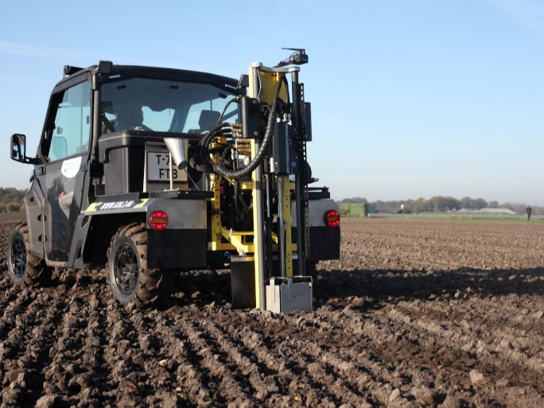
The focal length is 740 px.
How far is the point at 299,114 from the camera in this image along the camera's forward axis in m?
7.10

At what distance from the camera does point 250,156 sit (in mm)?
7247

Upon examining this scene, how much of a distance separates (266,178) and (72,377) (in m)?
3.15

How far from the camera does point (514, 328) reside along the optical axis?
5.99 metres

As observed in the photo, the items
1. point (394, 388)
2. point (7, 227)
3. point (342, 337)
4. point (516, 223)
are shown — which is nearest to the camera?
point (394, 388)

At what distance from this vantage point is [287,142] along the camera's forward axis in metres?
6.81

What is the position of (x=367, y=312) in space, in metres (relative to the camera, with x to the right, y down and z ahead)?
(0.87, 1.00, 6.78)

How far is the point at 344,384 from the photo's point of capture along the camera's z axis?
13.6ft

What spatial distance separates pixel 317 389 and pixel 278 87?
3549mm

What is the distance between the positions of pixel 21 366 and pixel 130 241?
2.52 metres

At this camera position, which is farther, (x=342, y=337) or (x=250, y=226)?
(x=250, y=226)

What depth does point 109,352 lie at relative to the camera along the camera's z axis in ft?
16.9

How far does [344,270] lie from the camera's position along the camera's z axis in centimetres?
1155

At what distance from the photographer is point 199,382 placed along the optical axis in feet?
14.0

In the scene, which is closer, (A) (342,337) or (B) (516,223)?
(A) (342,337)

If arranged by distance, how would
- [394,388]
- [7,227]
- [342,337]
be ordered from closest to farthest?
[394,388] < [342,337] < [7,227]

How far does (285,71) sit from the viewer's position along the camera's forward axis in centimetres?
717

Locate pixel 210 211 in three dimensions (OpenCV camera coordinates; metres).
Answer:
(-0.60, 0.08, 7.24)

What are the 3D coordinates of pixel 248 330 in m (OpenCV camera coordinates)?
(-0.19, 1.01, 5.89)

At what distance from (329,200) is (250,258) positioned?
50.4 inches

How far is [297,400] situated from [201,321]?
104 inches

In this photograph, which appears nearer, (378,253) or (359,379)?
(359,379)

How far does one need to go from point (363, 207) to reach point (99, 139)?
6237cm
